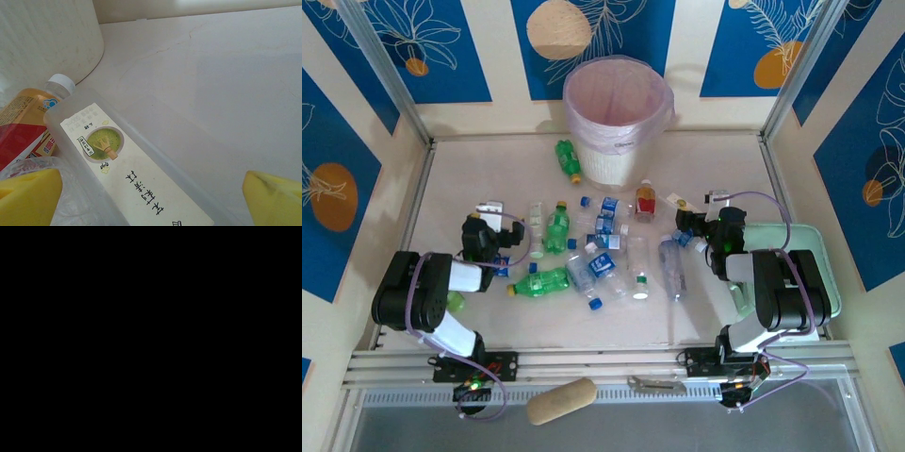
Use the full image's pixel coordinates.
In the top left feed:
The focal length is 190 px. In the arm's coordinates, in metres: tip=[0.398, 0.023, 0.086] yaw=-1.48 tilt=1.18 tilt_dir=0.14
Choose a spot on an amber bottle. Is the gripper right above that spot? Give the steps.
Amber bottle: pixel (23, 122)
Where the gripper would land: (155, 188)
Offset right in the picture ~ -0.118 m
Offset up in the picture ~ 0.062 m
Picture right, in the arm's axes = (cos(yaw), sin(yaw)) = (cos(-1.48), sin(-1.48)) = (0.091, -0.996)
Picture up, in the arm's axes = (-sin(yaw), cos(yaw)) = (0.996, 0.091)
Move = offset right * picture right + offset up * picture up = -0.118 * (0.091, -0.996) + 0.062 * (0.996, 0.091) = (0.051, 0.123) m
Goal = tip + move = (0.398, 0.023) + (0.051, 0.123) = (0.449, 0.146) m
Distance to move = sqrt(0.051**2 + 0.123**2) = 0.133 m
Lined up (within 0.02 m)? 0.133 >= 0.02, so no
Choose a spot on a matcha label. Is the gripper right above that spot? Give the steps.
Matcha label: pixel (128, 175)
Where the gripper would land: (155, 188)
Offset right in the picture ~ -0.017 m
Offset up in the picture ~ 0.009 m
Picture right, in the arm's axes = (cos(yaw), sin(yaw)) = (cos(-1.48), sin(-1.48)) = (0.091, -0.996)
Picture up, in the arm's axes = (-sin(yaw), cos(yaw)) = (0.996, 0.091)
Move = offset right * picture right + offset up * picture up = -0.017 * (0.091, -0.996) + 0.009 * (0.996, 0.091) = (0.007, 0.018) m
Goal = tip + move = (0.398, 0.023) + (0.007, 0.018) = (0.405, 0.041) m
Distance to move = sqrt(0.007**2 + 0.018**2) = 0.019 m
Lined up (within 0.02 m)? 0.019 < 0.02, so yes
